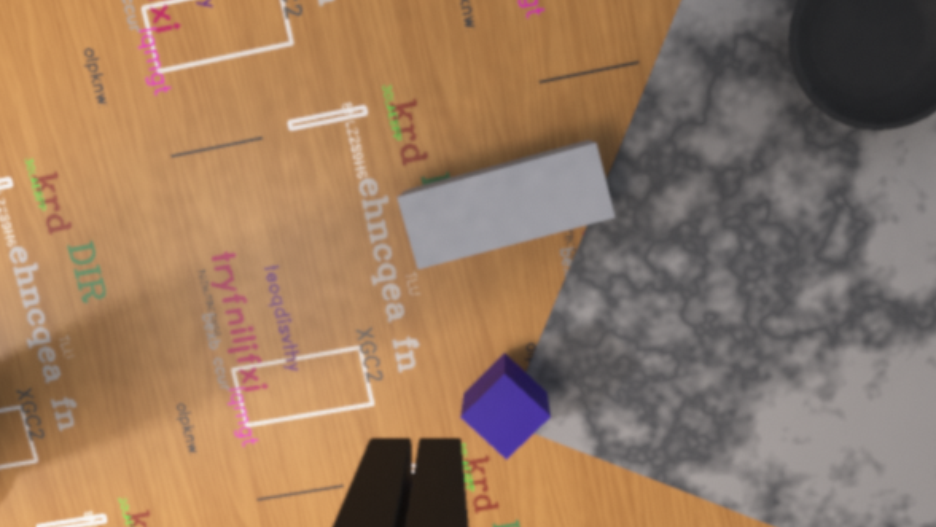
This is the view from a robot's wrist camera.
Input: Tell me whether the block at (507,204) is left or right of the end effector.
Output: right
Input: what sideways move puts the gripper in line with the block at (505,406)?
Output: right: 0.024m
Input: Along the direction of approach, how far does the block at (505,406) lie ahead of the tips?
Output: 0.227m
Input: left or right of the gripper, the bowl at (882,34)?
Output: right
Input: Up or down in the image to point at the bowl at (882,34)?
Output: up
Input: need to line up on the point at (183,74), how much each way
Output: left: 0.138m and up: 0.076m
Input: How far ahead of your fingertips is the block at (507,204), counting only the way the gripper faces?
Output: 0.229m
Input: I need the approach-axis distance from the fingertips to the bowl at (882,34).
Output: 0.251m
